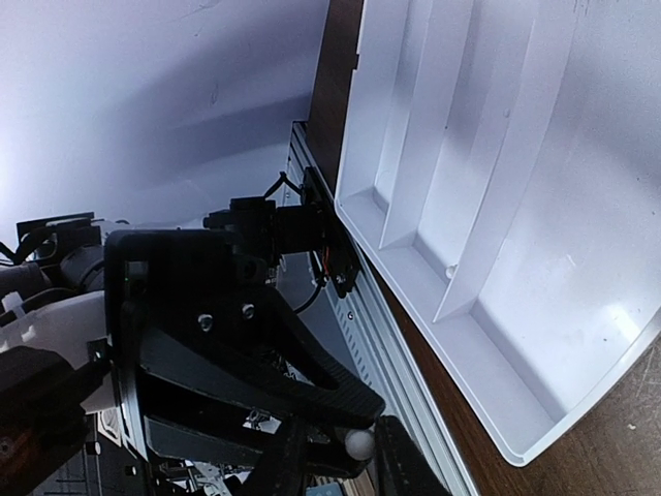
The surface at column 308, row 346 — depth? Answer in a sentence. Answer: The surface at column 308, row 346 has a depth from the camera of 11.8 cm.
Of the two, the surface at column 473, row 173 and the surface at column 502, row 51, which one is farther back? Answer in a sentence. Answer: Of the surface at column 473, row 173 and the surface at column 502, row 51, the one with the larger depth is the surface at column 473, row 173.
Which is the more faraway one, the surface at column 490, row 282 or the surface at column 339, row 421? Answer in a sentence. Answer: Comparing how far the surface at column 490, row 282 and the surface at column 339, row 421 are from the camera, the farther is the surface at column 490, row 282.
I'd like to know the distance between the surface at column 490, row 282 and the surface at column 502, row 51. Answer in a sentence. Answer: Measured in 3D, the distance from the surface at column 490, row 282 to the surface at column 502, row 51 is 13.9 cm.
I want to know how far the surface at column 99, row 154 is from the camera. Answer in a sentence. Answer: From where the picture was taken, the surface at column 99, row 154 is about 48.8 cm away.
How far away from the viewer does the surface at column 200, row 441 sit? Answer in a sentence. Answer: The distance between the lens and the surface at column 200, row 441 is 9.7 cm.
How long would a straight line from the surface at column 99, row 154 to the surface at column 473, row 173 be? Answer in a sentence. Answer: Measured in 3D, the distance from the surface at column 99, row 154 to the surface at column 473, row 173 is 57.2 cm.
